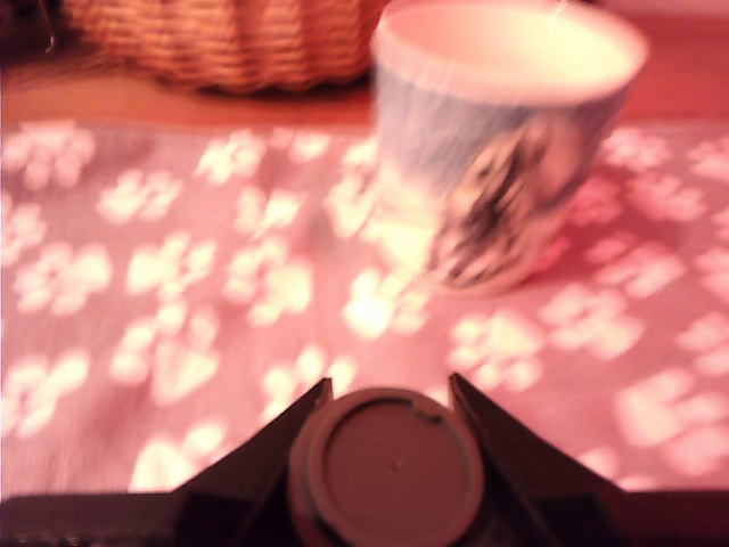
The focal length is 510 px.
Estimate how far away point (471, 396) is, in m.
0.11
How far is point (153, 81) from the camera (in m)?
0.33
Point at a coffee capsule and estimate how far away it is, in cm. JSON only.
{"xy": [387, 468], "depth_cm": 8.3}
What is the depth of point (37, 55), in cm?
33.2
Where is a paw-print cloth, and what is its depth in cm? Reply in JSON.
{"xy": [171, 296], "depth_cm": 19.7}
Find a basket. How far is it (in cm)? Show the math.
Location: (228, 46)
Edge pixels: (96, 46), (368, 46)
Size in pixels = 368 − 96 = 272 px
Actual size ≈ 15.0 cm
Depth = focal length × actual size / size in pixels = 510 × 15.0 / 272 = 28.1 cm
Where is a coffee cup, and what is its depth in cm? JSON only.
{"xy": [500, 137], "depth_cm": 14.6}
